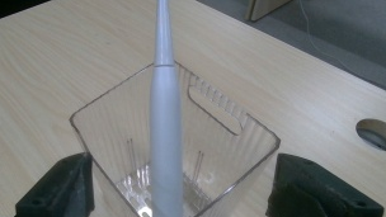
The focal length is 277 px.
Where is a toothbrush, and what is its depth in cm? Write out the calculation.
Pixel: (165, 145)
Endpoints: (150, 115), (181, 115)
Apparent span = 181 - 150 = 31 px
Physical span ≈ 2.2 cm
Depth = focal length × physical span / apparent span = 277 × 2.2 / 31 = 19.7 cm
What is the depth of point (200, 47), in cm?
41.9
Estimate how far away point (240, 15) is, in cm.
162.5
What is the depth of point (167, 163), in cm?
20.1
